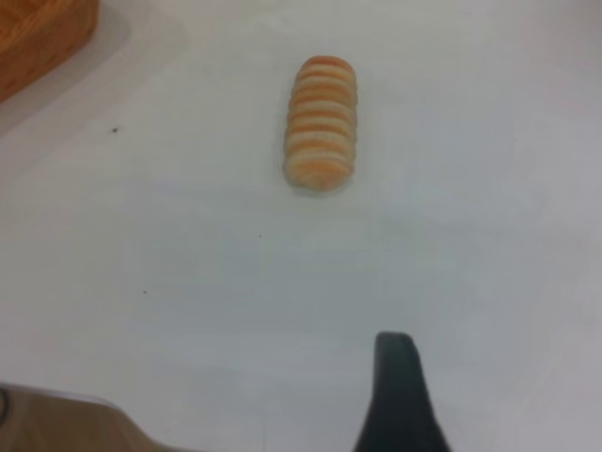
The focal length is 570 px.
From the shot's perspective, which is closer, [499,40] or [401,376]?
[401,376]

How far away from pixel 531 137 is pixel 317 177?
0.722ft

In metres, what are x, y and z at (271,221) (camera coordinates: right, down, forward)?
(-0.021, -0.008, 0.498)

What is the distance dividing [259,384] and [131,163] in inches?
9.15

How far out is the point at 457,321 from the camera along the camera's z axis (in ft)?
1.495

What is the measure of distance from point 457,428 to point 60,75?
48.1cm

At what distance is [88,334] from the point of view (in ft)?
1.447

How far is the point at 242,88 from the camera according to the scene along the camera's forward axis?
1.876ft

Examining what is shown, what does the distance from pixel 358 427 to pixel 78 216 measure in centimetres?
28.7

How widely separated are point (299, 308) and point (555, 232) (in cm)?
23.2

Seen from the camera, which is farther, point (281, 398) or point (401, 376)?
point (281, 398)

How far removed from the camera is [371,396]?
1.390 ft

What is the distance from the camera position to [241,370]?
43.1 cm

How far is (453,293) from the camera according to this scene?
467mm

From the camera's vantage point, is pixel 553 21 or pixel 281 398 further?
pixel 553 21

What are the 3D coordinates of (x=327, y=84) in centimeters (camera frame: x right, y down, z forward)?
(2.9, -13.1, 51.4)

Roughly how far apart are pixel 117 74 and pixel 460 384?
42.8cm

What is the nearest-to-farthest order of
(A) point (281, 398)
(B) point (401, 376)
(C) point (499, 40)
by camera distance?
(B) point (401, 376)
(A) point (281, 398)
(C) point (499, 40)

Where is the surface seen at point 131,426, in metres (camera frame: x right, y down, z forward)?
(-0.116, 0.138, 0.408)

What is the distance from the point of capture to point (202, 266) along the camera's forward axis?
474 mm

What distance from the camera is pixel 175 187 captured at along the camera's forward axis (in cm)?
50.9

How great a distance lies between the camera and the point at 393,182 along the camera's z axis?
523mm

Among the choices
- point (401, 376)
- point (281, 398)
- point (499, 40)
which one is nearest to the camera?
point (401, 376)
